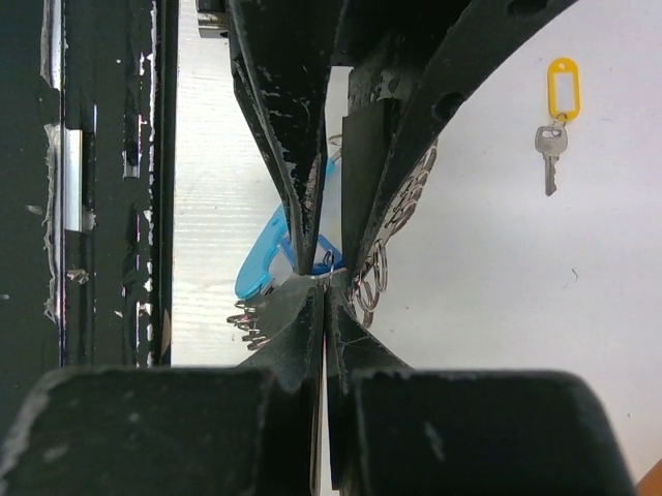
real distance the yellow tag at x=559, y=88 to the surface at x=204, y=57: 26.4 centimeters
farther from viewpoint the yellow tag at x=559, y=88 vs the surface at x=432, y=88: the yellow tag at x=559, y=88
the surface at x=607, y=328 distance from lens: 31.9 centimeters
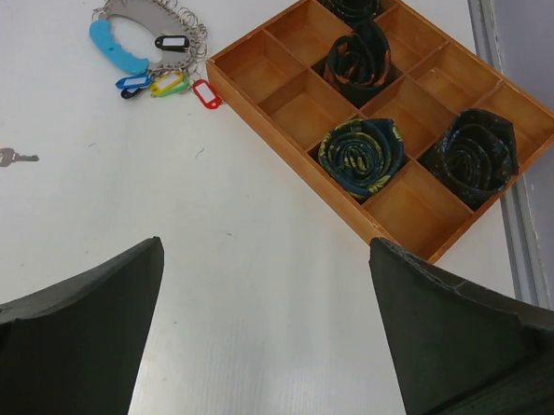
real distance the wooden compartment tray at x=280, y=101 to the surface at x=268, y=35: 8.6 centimeters
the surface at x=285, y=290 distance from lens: 39.3 centimeters
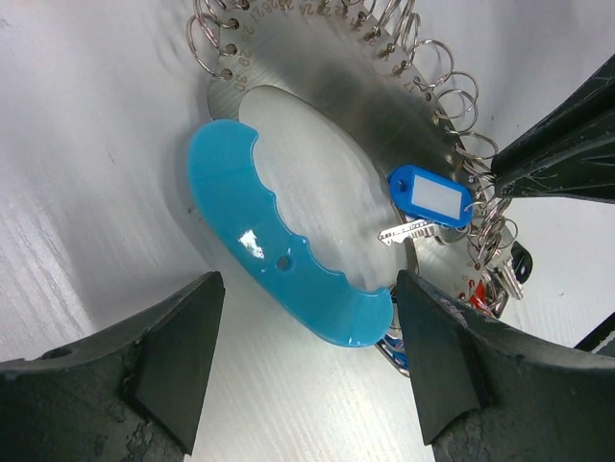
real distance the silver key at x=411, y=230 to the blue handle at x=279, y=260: 6.8 centimeters
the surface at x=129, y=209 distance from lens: 13.6 centimeters
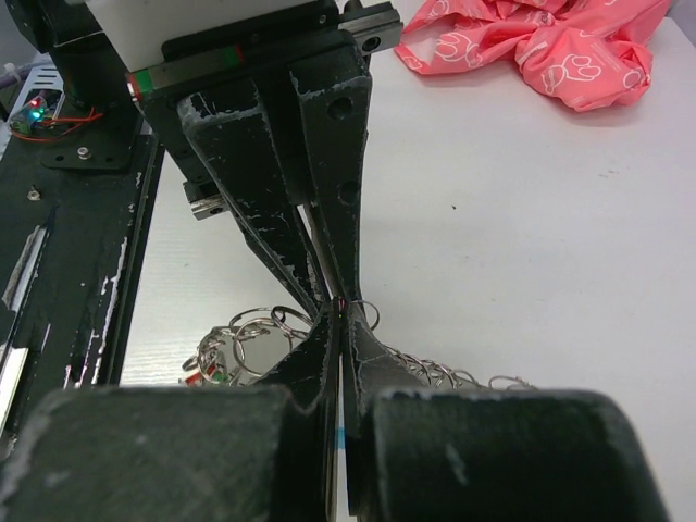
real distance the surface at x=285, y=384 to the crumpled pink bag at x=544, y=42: 54.3 centimeters
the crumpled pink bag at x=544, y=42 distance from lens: 48.2 centimeters
